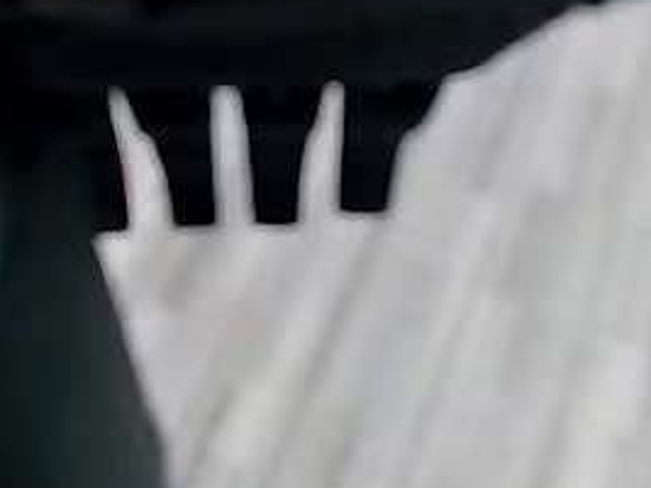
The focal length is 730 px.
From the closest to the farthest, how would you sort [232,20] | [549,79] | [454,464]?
[232,20], [454,464], [549,79]

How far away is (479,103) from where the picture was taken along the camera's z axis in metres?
0.828

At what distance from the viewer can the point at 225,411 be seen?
2.260 feet

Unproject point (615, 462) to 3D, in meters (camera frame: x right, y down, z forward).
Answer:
(0.247, 0.187, 0.662)

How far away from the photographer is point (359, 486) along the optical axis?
0.657 m

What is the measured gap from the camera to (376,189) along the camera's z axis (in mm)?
132

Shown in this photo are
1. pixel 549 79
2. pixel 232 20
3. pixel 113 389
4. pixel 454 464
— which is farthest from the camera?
pixel 549 79

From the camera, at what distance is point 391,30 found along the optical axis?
0.216 ft

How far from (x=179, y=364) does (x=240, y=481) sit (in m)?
0.126

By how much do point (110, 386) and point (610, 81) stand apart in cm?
84.8

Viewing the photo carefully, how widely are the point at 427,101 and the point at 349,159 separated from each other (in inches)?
0.78

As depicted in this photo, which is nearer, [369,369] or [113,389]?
[113,389]

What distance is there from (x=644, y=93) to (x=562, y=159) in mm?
126

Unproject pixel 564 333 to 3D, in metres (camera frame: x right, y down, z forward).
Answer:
(0.223, 0.084, 0.718)

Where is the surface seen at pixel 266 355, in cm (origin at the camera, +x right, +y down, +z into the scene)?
(-5.8, 10.8, 71.2)

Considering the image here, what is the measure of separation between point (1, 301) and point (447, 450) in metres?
0.645

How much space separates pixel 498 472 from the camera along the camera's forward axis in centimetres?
66.0

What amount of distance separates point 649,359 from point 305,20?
0.720 metres

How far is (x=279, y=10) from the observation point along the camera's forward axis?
6.1cm

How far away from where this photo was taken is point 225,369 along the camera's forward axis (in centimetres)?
70.7

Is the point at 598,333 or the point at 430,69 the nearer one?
the point at 430,69

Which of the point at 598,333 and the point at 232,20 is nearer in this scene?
the point at 232,20

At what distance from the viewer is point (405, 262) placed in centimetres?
75.1
